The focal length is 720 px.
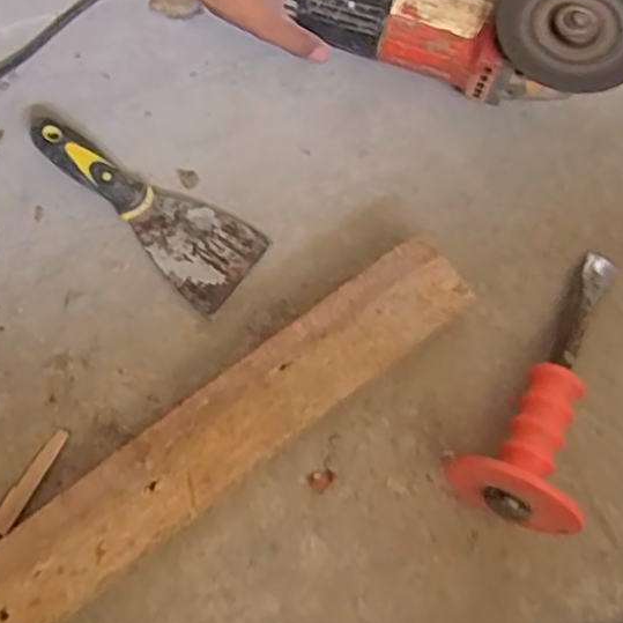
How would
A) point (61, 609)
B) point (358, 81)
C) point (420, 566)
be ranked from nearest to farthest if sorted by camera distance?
point (61, 609) < point (420, 566) < point (358, 81)

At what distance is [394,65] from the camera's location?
1.785 feet

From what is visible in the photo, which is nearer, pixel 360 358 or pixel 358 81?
pixel 360 358

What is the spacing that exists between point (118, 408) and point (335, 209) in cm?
21.2

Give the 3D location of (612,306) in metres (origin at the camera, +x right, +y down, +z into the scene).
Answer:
(0.209, -0.006, 0.538)

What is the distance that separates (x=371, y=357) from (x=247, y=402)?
0.085 meters

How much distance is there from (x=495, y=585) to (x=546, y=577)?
0.033 metres

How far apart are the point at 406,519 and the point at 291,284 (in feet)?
0.568

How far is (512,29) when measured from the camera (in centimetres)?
49.4

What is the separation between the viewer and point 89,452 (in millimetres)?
483

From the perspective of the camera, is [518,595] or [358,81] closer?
[518,595]

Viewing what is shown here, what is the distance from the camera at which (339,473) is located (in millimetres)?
494

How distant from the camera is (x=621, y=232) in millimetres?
550

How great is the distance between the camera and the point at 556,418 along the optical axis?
0.470 metres

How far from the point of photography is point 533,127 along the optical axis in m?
0.565

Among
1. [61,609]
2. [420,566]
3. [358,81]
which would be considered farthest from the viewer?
[358,81]

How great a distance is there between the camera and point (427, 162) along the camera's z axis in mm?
550

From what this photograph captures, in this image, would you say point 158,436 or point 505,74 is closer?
point 158,436

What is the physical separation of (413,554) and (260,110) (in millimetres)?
335

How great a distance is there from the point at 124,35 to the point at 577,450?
455 mm

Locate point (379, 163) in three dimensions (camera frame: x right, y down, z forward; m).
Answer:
(0.050, -0.113, 0.549)

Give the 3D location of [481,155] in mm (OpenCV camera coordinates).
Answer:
(126, -119, 555)

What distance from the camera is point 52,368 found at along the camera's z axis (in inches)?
19.44
